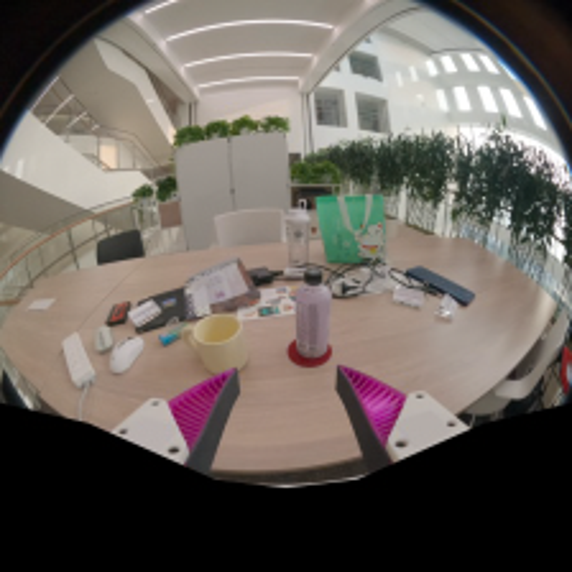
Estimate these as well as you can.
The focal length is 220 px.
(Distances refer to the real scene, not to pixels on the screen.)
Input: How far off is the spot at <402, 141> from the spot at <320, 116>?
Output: 13.1 feet
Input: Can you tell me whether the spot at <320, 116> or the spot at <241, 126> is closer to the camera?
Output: the spot at <241, 126>
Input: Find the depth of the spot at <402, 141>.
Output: 8.8 feet
